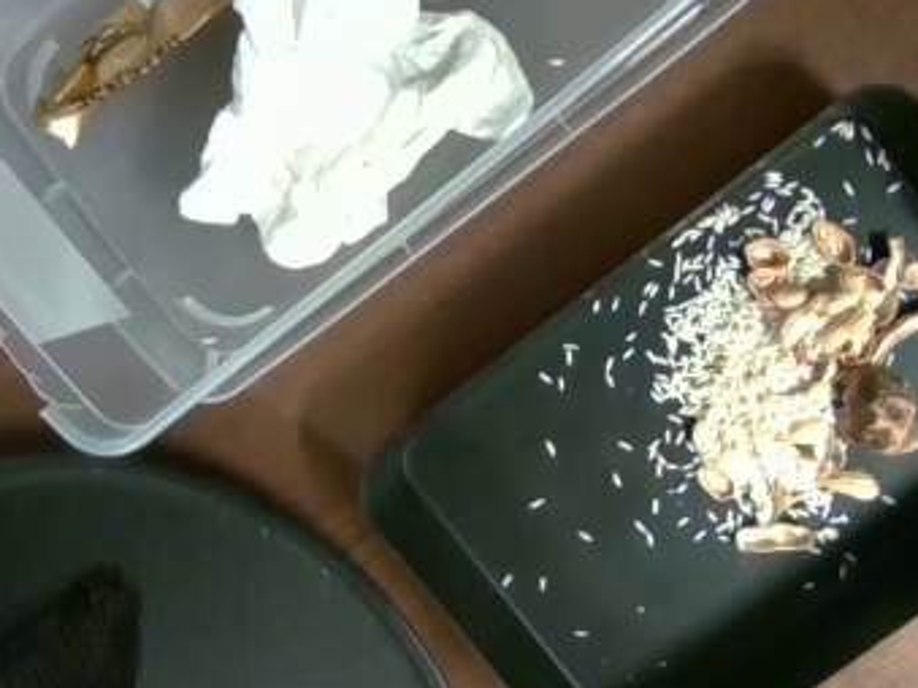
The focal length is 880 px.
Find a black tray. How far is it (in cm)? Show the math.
Position in the image: (724, 629)
Endpoints: (619, 270), (882, 638)
Apparent size = √((882 - 619)² + (638 - 270)²) = 452 px
Actual size ≈ 19.2 cm
Depth = focal length · actual size / apparent size = 880 · 19.2 / 452 = 37.4 cm
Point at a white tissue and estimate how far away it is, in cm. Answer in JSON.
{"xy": [369, 74], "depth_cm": 33.3}
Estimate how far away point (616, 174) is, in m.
0.377
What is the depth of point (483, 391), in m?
0.385
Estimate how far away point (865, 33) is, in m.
0.370
